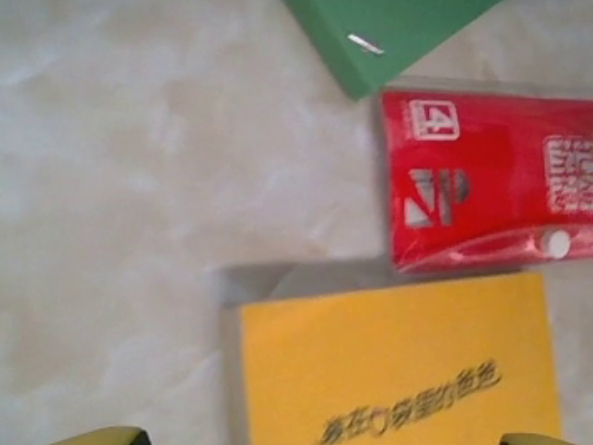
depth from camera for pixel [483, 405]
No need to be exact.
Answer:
Around 27 centimetres.
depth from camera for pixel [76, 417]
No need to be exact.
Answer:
Around 22 centimetres.
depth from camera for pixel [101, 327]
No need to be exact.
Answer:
Around 23 centimetres.
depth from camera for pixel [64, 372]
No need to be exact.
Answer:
Around 22 centimetres.
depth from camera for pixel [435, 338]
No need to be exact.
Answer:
Around 26 centimetres.
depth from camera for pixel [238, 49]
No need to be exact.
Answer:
Around 26 centimetres.
